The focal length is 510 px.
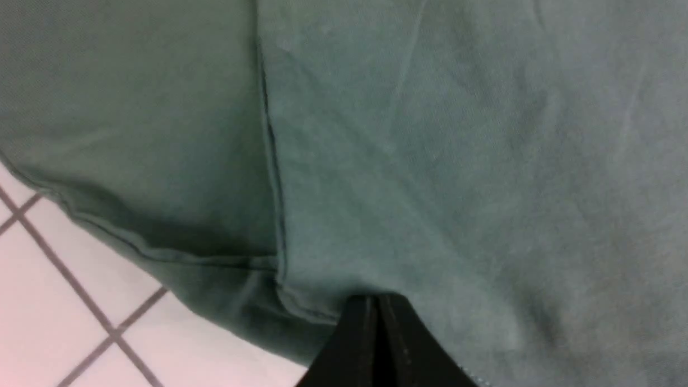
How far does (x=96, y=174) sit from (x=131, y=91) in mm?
26

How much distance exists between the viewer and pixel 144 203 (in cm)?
14.6

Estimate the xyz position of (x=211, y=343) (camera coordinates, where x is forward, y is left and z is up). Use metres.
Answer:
(0.161, 0.042, -0.047)

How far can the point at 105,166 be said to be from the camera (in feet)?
0.480

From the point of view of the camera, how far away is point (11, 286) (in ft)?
0.557

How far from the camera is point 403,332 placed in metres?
0.093

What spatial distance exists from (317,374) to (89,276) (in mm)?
116

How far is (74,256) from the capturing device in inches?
6.67

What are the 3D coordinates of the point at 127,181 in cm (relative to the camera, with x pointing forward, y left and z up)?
(14.6, 6.1, 0.3)

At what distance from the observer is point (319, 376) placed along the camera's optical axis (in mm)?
81

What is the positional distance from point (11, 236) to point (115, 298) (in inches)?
1.68

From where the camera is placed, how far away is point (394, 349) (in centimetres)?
8.9

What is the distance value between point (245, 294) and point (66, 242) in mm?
70

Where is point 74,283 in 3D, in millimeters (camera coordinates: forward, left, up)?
(168, 87, -29)

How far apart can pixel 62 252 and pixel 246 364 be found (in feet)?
0.234

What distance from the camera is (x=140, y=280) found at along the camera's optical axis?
0.165 metres

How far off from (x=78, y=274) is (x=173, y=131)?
61mm

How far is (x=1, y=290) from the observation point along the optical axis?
0.558 feet
